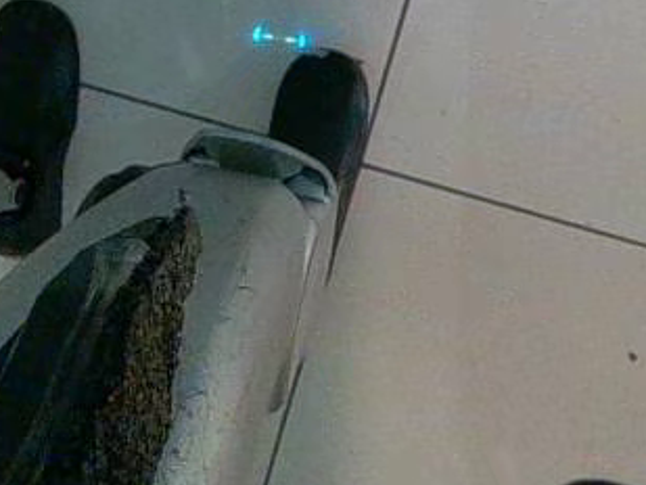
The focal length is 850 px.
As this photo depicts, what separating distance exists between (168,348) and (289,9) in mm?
533

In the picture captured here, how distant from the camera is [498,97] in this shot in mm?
615

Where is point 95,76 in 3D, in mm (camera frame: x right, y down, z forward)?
(-170, -125, 630)

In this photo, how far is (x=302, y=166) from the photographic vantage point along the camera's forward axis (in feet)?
1.38

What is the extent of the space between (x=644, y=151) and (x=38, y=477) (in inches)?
23.95

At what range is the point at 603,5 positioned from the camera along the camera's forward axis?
1.934 feet

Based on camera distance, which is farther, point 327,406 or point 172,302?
point 327,406

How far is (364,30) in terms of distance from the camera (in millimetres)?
609

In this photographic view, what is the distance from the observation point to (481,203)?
2.107 ft

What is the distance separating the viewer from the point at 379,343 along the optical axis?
2.239ft

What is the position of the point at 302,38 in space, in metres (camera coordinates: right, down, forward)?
(-0.016, -0.151, 0.615)

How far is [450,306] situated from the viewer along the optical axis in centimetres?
66.9

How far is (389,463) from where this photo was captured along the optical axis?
0.71 meters

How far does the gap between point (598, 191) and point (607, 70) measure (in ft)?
0.30

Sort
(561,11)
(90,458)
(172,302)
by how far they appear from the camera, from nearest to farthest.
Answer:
(90,458), (172,302), (561,11)

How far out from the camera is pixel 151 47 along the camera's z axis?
0.62 m

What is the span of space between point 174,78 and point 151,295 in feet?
1.81

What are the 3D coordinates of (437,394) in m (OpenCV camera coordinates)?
(0.092, 0.119, 0.689)

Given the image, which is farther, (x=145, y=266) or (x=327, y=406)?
(x=327, y=406)

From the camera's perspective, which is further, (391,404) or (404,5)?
(391,404)

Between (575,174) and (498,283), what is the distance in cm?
10.4

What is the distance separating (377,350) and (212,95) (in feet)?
0.78

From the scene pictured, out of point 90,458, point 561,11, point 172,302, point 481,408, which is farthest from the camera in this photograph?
point 481,408
